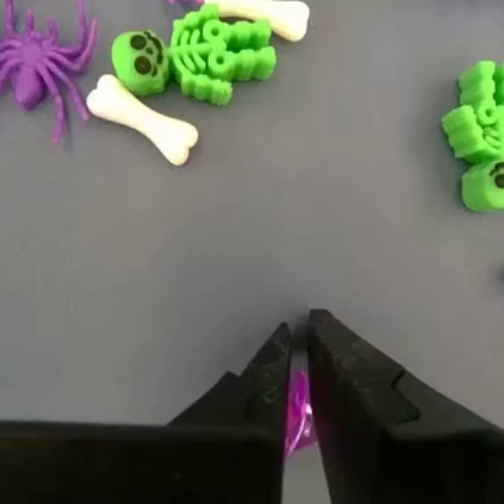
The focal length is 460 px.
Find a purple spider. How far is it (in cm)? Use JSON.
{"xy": [32, 60], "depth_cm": 9.7}
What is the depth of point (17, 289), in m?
0.100
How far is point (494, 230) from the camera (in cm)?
11.3
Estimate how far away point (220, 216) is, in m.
0.105
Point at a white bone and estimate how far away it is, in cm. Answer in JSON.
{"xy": [114, 104], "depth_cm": 9.7}
